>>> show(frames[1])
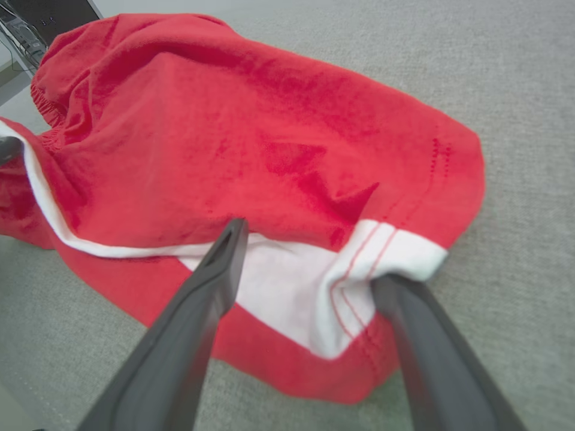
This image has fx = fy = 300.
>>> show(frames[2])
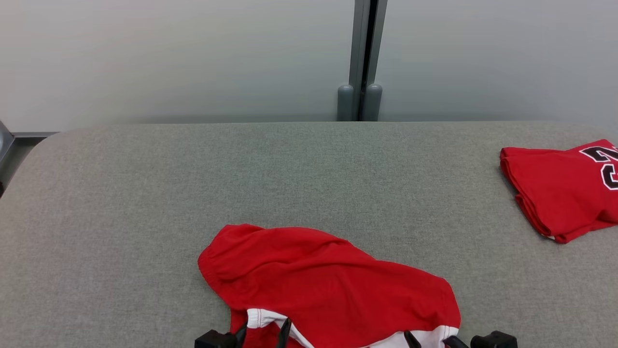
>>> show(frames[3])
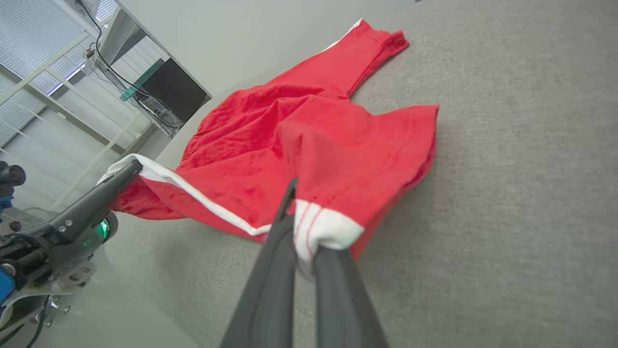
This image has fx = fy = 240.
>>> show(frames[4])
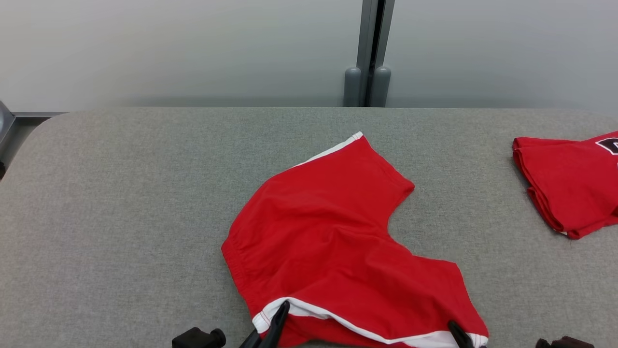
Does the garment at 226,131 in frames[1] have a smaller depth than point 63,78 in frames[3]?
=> Yes
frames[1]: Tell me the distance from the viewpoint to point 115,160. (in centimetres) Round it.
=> 17
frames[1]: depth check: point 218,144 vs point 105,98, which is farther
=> point 105,98
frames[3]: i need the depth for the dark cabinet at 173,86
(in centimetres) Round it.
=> 230
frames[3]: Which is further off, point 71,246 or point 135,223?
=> point 135,223
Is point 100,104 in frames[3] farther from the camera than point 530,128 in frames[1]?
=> Yes
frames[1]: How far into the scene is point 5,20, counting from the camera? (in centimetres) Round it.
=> 176
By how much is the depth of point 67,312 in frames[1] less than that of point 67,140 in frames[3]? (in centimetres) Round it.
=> 261
